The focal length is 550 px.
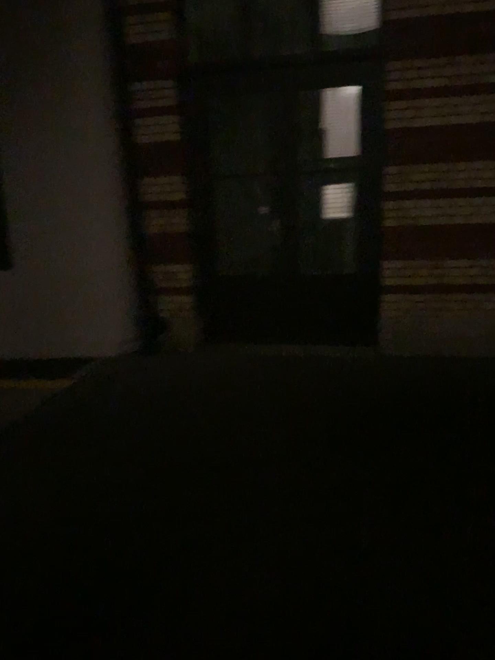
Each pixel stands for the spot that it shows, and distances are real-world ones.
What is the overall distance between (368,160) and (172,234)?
1831mm

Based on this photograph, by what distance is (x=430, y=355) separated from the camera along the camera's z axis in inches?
183

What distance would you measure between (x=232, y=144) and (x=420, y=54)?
5.56 ft

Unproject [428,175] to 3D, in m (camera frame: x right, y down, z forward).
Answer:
(1.46, -1.18, 4.42)

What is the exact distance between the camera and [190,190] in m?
4.97

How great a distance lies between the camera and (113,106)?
4711 millimetres

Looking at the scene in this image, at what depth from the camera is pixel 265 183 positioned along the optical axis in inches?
196

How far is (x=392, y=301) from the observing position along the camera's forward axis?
15.5 ft

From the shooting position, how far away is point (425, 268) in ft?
15.1

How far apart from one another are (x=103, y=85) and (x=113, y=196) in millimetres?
914

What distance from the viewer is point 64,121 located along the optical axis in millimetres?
4723

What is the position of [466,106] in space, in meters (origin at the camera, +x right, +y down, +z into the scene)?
(1.69, -1.66, 4.22)

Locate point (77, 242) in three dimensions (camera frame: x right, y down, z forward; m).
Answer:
(-1.51, -0.72, 4.93)

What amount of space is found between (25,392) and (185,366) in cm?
128

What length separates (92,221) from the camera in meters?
4.92

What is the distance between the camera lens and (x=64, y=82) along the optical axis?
4.65m
